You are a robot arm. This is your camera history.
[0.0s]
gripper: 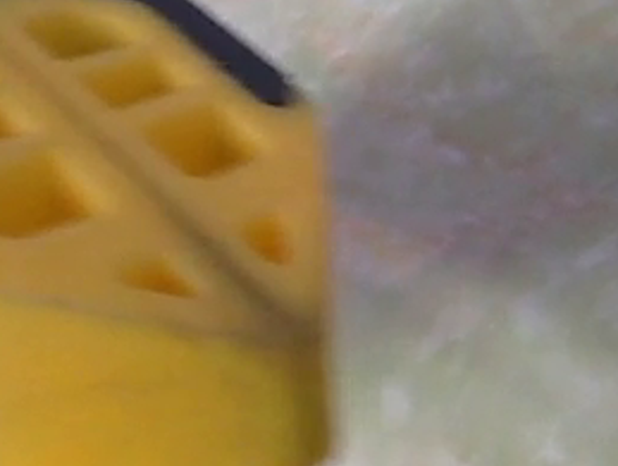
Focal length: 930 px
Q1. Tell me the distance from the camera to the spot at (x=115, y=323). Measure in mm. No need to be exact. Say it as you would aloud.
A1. seventy-three millimetres

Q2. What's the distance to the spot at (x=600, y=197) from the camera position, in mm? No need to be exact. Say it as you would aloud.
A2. two hundred eighty-nine millimetres

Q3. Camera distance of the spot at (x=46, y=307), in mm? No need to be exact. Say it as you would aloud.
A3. seventy-three millimetres

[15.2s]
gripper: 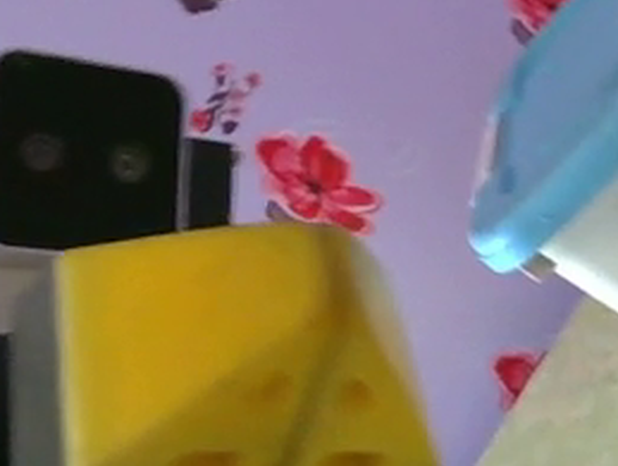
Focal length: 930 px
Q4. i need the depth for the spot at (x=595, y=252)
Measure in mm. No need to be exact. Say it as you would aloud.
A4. three hundred eighty-two millimetres

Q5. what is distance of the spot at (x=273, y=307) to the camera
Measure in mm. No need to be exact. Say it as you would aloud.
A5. one hundred six millimetres

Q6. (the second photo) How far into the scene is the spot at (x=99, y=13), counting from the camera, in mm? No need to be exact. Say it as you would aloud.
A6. seven hundred sixty-five millimetres

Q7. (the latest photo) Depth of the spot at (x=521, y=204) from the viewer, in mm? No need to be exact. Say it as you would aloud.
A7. three hundred seventy-six millimetres

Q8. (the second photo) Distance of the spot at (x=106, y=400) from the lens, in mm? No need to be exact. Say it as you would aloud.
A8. one hundred seven millimetres

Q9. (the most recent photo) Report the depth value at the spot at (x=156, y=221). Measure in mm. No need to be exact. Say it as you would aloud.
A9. one hundred ninety-five millimetres

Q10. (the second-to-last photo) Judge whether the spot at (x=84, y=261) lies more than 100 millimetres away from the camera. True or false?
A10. false

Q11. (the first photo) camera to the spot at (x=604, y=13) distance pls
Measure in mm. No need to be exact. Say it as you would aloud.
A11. three hundred twenty-nine millimetres

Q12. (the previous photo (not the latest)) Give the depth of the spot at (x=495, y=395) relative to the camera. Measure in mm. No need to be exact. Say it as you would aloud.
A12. two hundred seventy-eight millimetres

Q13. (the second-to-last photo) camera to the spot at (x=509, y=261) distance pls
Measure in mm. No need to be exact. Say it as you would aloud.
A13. three hundred one millimetres

